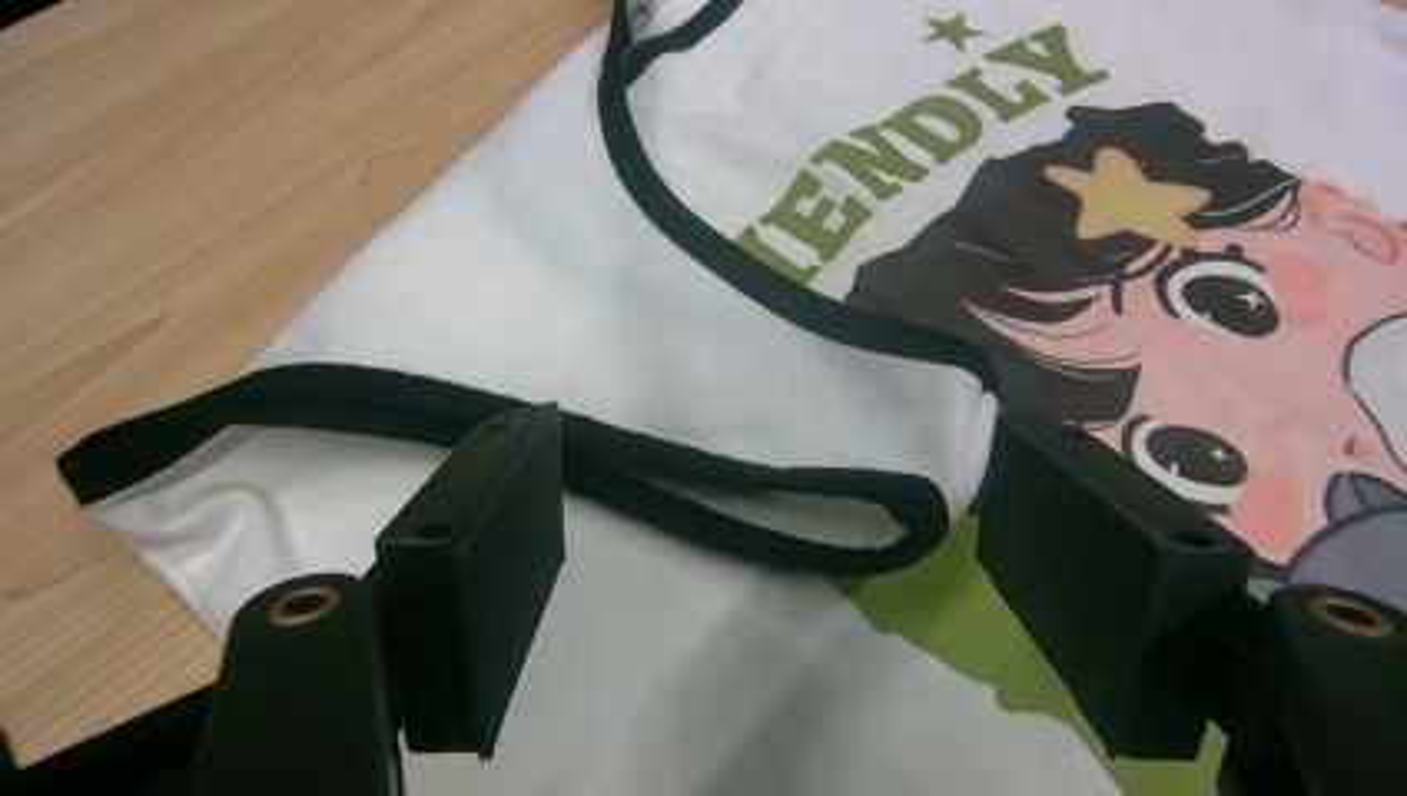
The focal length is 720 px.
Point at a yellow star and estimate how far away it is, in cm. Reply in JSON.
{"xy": [1136, 207], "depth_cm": 17.9}
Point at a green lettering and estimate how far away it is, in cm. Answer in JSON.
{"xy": [1053, 58], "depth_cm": 21.0}
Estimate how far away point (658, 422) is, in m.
0.152
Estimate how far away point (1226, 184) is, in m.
0.180
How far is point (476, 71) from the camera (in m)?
0.238
